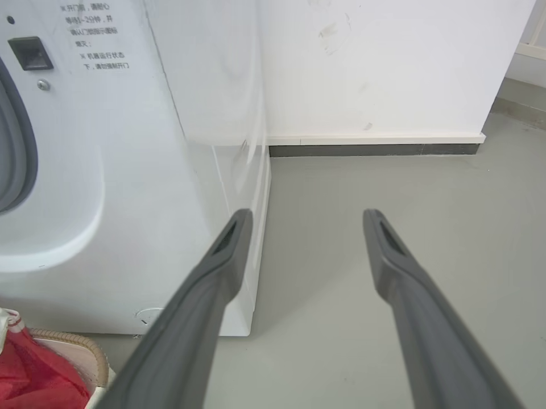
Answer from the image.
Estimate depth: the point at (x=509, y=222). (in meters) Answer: ~0.637 m
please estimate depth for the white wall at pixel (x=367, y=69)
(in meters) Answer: ~0.716 m
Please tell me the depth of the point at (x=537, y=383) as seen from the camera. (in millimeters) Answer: ~396 mm
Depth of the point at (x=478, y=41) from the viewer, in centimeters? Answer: ~64.0 cm
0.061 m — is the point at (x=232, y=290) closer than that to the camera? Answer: no
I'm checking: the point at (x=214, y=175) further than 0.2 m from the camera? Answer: yes
